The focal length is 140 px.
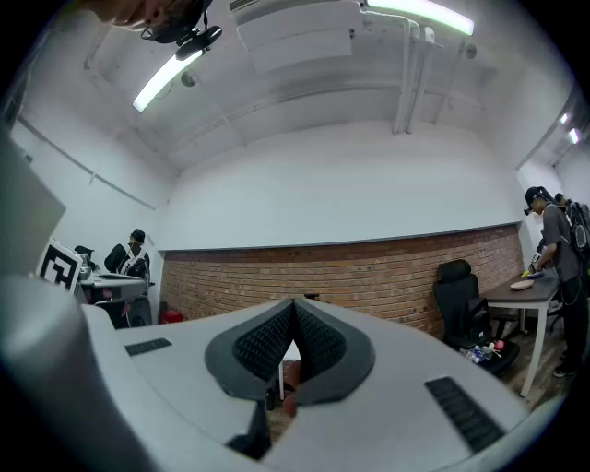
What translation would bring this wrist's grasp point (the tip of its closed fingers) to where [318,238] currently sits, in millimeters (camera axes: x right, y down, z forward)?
(206, -7, 1057)

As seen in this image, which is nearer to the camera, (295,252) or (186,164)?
(295,252)

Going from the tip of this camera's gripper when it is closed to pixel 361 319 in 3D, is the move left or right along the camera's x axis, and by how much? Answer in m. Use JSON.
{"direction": "right", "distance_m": 0.048}

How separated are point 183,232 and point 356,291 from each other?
2.262 meters

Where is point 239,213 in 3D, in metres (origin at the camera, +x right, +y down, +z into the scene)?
(-0.621, -0.217, 1.497)

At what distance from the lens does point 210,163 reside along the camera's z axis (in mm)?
2089

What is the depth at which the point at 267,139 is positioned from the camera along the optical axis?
5.993 feet

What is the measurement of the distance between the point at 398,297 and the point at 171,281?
2.894 metres

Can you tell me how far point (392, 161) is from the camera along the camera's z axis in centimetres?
119.6

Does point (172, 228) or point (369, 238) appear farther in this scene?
point (172, 228)

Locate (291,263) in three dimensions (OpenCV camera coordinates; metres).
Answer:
(-0.029, 0.288, 1.306)

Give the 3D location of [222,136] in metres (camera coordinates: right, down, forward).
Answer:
(-1.152, -1.534, 1.836)

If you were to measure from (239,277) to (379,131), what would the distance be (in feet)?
7.885

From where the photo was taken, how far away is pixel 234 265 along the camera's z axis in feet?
4.838

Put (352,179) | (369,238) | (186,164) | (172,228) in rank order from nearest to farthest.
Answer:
(369,238) → (352,179) → (172,228) → (186,164)

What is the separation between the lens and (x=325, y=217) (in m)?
1.203

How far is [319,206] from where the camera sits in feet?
4.106

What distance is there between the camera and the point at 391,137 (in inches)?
50.88

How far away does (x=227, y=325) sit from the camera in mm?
63

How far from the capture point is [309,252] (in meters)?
1.293

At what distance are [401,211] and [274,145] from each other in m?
1.731

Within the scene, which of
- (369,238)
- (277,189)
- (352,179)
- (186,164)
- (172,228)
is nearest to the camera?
(369,238)

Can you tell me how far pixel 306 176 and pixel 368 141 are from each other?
87.6 cm

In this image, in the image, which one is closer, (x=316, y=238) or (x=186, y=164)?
(x=316, y=238)

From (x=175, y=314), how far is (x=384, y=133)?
11.762 ft

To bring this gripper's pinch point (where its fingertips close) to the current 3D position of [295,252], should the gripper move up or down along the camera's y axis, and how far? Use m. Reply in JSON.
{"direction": "down", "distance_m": 0.132}

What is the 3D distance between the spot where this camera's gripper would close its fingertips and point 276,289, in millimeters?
1262
